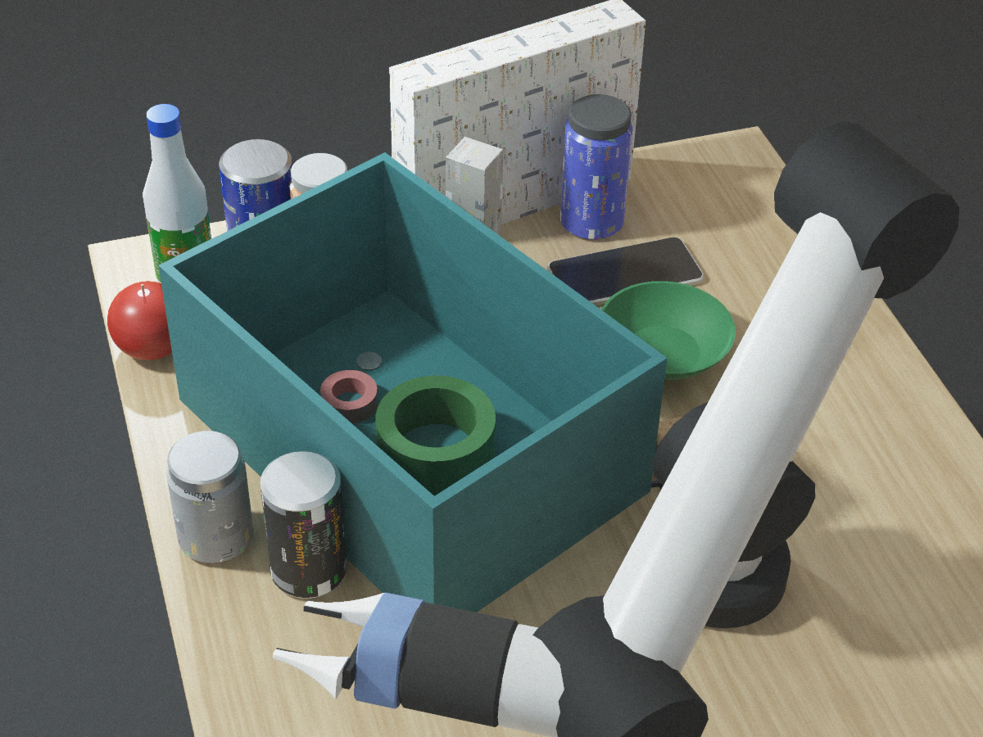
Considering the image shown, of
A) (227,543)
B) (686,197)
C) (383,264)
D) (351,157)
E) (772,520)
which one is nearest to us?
(772,520)

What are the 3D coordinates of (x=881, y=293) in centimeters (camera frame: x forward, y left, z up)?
(122.8, -28.7, 5.5)

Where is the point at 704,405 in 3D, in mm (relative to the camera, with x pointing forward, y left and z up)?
(1378, -175, -31)

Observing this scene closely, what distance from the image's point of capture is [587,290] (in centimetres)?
172.4

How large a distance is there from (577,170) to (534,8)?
1.595 meters

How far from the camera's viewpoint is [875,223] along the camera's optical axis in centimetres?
118.1

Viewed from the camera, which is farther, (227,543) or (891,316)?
(891,316)

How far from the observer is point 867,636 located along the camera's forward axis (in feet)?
4.665

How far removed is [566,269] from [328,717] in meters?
0.590

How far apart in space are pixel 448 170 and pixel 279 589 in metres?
0.437

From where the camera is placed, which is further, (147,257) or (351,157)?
(351,157)

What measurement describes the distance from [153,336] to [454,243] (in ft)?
0.994

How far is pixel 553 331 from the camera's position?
151.9 cm

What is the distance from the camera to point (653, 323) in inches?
66.68

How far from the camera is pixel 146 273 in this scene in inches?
68.66

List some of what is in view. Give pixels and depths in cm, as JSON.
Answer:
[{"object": "phone", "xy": [627, 269], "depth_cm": 175.0}, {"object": "coin", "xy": [369, 361], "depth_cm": 164.7}]

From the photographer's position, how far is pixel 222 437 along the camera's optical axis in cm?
142.8

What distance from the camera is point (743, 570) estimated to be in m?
1.412
